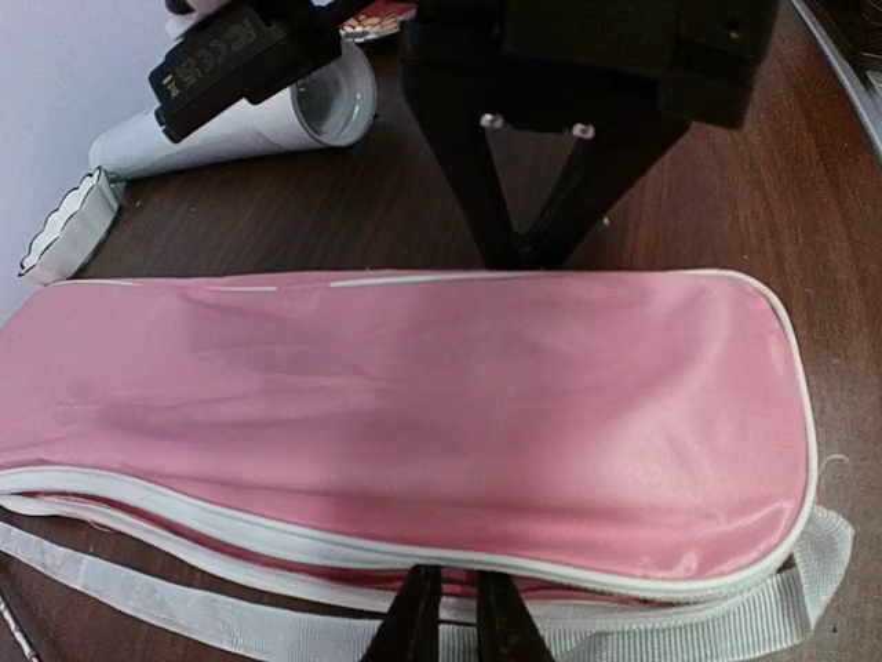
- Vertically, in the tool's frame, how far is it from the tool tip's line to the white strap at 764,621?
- Relative to where the jaws point in the wrist view, the white strap at 764,621 is 0.5 cm down.
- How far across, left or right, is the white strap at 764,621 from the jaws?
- The horizontal offset in the image from the tool tip to the white strap at 764,621 is 7.3 cm to the right.
